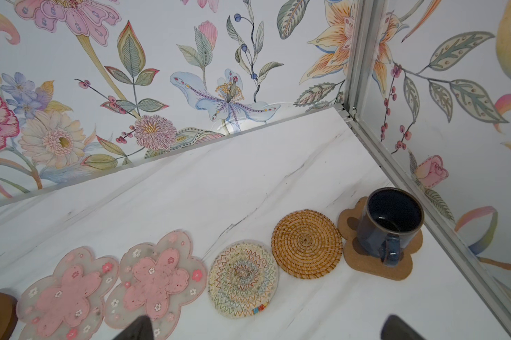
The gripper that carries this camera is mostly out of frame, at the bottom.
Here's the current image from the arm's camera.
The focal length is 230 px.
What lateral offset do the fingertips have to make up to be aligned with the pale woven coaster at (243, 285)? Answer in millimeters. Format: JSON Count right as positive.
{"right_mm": -28}

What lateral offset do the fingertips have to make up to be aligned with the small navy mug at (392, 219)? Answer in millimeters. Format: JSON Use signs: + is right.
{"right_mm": 179}

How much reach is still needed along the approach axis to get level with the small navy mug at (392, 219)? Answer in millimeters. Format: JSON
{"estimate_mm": 209}

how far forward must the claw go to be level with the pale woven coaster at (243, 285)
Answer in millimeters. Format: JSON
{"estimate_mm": 181}

